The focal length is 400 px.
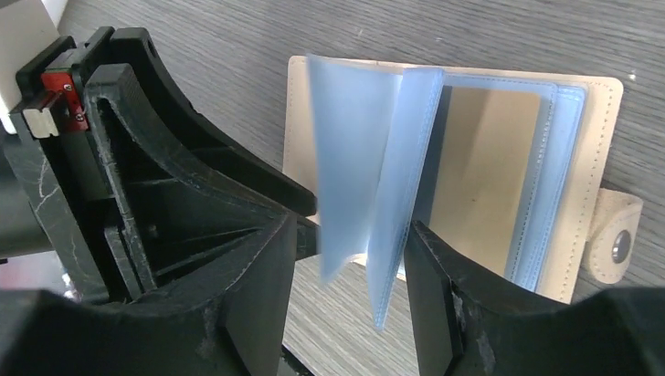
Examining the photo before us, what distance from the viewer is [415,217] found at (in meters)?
0.192

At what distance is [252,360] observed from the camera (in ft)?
0.303

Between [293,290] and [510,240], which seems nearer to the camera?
[510,240]

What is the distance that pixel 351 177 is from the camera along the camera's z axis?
0.681 feet

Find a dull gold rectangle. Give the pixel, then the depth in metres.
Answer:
(480, 166), 0.170 metres

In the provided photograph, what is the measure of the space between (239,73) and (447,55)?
0.461ft

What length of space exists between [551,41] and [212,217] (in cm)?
15.2

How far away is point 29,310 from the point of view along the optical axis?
0.035 meters

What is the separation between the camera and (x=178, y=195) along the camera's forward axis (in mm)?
153

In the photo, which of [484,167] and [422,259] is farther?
[484,167]

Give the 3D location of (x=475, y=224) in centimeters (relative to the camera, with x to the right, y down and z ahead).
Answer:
(6.4, 1.7, 17.4)

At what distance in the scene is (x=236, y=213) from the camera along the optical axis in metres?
0.163

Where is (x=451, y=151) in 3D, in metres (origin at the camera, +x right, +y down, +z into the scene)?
(0.055, -0.017, 0.178)

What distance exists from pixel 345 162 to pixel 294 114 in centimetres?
4.8

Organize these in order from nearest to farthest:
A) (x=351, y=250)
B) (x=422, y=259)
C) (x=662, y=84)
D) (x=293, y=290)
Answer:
(x=422, y=259)
(x=662, y=84)
(x=351, y=250)
(x=293, y=290)

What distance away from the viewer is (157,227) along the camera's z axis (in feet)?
0.522

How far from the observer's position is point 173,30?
0.298 meters

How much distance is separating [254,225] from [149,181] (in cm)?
4.4
